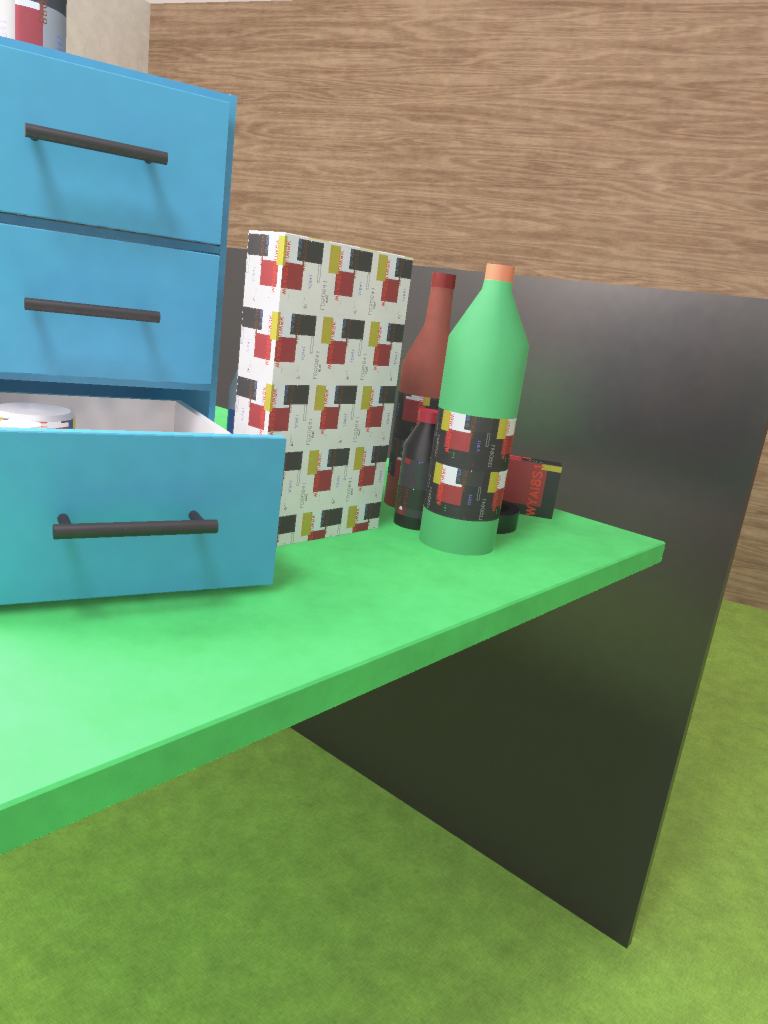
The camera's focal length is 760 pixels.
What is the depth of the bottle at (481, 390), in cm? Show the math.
Real size ~ 31.0 cm
Opposite edges: (457, 553), (500, 265)
Size in pixels = sqrt((500 - 457)**2 + (553 - 265)**2) = 291 px
Depth = focal length * real size / size in pixels = 760 * 31.0 / 291 = 81.0 cm
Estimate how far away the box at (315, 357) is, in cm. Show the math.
Real size ~ 30.6 cm
Opposite edges: (291, 543), (331, 242)
Size in pixels = sqrt((331 - 291)**2 + (543 - 242)**2) = 304 px
Depth = focal length * real size / size in pixels = 760 * 30.6 / 304 = 76.5 cm
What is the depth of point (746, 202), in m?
3.205
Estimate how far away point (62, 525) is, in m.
0.541
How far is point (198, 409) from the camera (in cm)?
86.8
